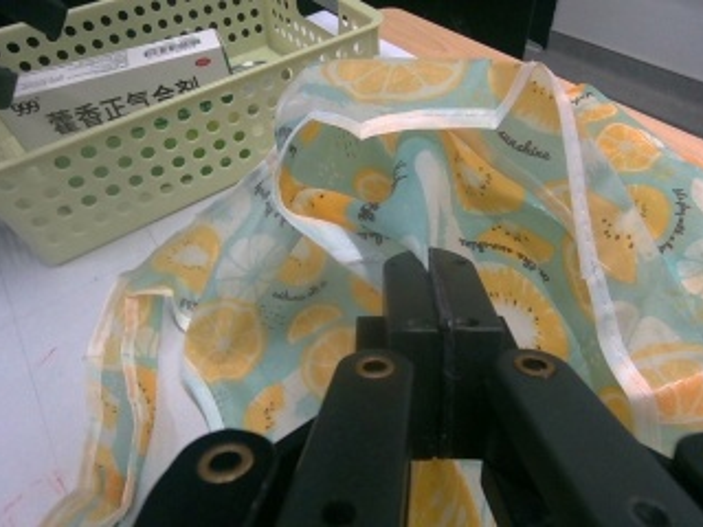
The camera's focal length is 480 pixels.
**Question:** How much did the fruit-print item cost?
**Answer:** Can't tell from the photo.

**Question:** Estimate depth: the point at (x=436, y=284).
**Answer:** 9.5 cm

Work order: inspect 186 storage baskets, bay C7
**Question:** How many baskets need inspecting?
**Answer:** The work order says 186 storage baskets need inspecting.

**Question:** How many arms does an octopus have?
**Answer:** An octopus has eight arms.

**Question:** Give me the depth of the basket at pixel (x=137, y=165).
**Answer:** 31.1 cm

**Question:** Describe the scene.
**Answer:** A black gripper is over a thin, crumpled piece of fabric or bag with a fruit print and white edging. Behind it, a pale green perforated basket holds a white box with Chinese writing. They rest on a light surface, with a wood-coloured surface further back.

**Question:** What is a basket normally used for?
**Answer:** Holding and storing things.

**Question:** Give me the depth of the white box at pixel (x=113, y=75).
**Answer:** 30.2 cm

